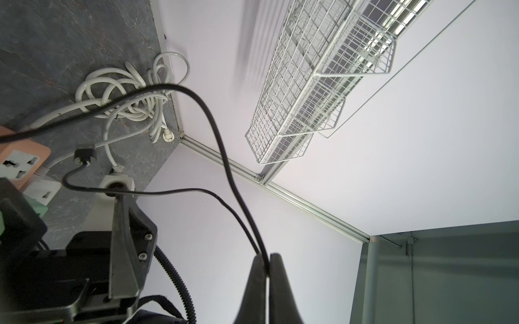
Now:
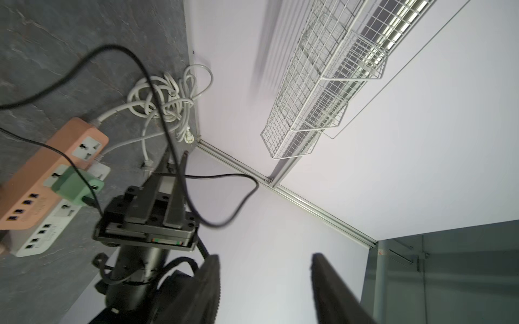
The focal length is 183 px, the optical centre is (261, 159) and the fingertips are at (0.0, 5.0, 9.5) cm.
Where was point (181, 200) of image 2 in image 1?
[123, 249]
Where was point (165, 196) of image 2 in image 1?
[99, 237]
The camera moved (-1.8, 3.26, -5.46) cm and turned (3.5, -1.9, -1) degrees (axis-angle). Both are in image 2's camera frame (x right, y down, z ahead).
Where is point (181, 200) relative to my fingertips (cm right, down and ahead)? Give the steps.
In image 1: (123, 249)
Lens distortion: small
Corrected for the turn = (123, 249) rotated by (-3.5, 1.9, 1) degrees = (126, 258)
Disparity in y = 258 − 200 = 58 px
Pixels from centre = 258 − 159 = 99 px
Depth = (focal length × move down − pixels from centre × move ahead) ÷ disparity = (183 × 3.26 − 99 × (-5.46)) ÷ 58 = (596.58 − (-540.54)) ÷ 58 = 1137.12 ÷ 58 = 19.6 cm
Right of the camera ≈ -8.6 cm
Down from the camera ≈ 4.1 cm
Offset = (right, down, depth) − fingertips = (-8.6, 4.1, 19.6) − (0.0, 5.0, 9.5) = (-8.6, -0.9, 10.1) cm
Between the fingers? no
